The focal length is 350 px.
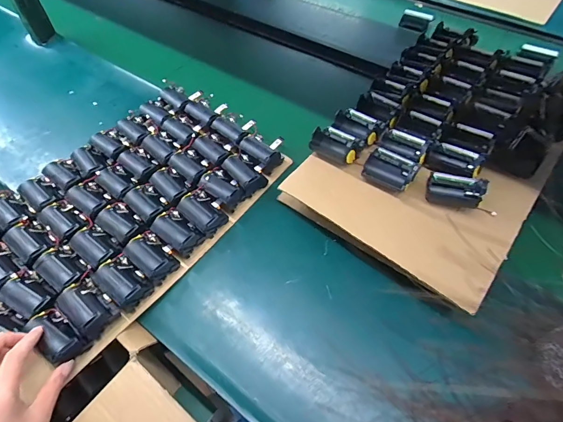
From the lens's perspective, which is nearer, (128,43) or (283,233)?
(283,233)

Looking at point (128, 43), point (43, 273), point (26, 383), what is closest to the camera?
point (26, 383)

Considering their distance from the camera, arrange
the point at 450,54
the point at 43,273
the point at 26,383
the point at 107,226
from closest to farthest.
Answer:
the point at 26,383 → the point at 43,273 → the point at 107,226 → the point at 450,54

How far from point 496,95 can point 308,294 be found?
44.8cm

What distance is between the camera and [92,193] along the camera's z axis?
0.537 metres

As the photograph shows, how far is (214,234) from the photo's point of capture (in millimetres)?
530

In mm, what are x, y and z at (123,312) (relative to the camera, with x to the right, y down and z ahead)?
(-214, 138, 458)

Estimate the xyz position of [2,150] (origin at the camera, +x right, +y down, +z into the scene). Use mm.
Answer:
(-531, -114, 630)

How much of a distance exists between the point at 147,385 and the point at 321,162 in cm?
38.8

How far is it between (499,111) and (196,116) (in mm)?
502

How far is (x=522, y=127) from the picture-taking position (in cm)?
54.2

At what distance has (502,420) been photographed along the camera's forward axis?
41.7 centimetres

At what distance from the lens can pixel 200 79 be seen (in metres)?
0.742

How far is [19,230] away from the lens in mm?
477

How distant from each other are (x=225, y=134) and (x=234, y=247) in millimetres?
201

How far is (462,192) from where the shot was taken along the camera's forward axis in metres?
0.492

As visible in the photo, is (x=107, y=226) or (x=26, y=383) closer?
(x=26, y=383)

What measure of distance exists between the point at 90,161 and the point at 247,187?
273 mm

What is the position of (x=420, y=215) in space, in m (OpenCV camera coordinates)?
(0.198, 0.007, 0.508)

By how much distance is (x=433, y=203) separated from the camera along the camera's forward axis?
0.494m

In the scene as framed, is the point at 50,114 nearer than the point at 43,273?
No

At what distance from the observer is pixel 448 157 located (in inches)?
21.07

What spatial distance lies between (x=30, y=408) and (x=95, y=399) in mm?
72
